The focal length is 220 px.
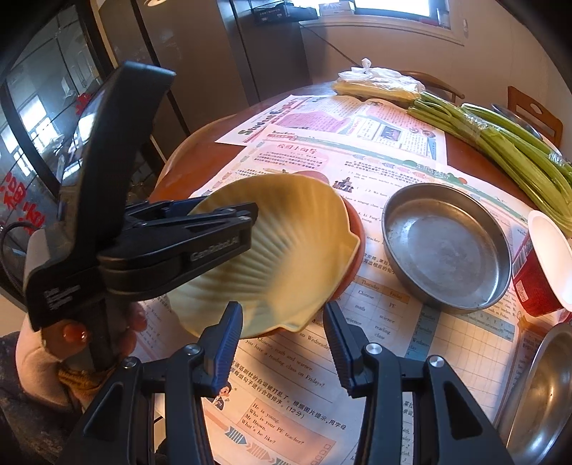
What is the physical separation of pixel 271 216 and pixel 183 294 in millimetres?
91

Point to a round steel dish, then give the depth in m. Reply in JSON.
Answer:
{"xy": [447, 247], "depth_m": 0.161}

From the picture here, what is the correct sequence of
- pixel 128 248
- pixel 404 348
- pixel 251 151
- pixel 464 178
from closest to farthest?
pixel 128 248 < pixel 404 348 < pixel 464 178 < pixel 251 151

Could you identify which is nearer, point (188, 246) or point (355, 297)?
point (188, 246)

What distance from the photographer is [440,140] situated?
0.265 metres

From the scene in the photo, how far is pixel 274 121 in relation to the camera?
0.371m

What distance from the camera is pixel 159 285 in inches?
3.04

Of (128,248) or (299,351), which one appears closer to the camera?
(128,248)

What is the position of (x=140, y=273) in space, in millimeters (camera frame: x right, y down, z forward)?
(-53, 8, 69)

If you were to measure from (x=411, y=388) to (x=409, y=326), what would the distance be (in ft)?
0.276

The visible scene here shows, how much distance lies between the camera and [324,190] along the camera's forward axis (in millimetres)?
161

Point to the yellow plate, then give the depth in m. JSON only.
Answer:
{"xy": [286, 258], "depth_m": 0.160}

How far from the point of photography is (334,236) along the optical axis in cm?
14.4

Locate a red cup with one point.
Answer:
(543, 265)

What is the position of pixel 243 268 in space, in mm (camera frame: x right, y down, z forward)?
(-30, 14, 160)

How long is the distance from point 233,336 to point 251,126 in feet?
1.308

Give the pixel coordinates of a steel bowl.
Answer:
(543,386)

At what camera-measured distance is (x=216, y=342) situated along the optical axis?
0.082m

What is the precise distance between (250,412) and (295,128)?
1.248 feet

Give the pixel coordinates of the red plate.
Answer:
(358, 229)

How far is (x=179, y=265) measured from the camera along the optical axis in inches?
3.32

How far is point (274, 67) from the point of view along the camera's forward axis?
748mm
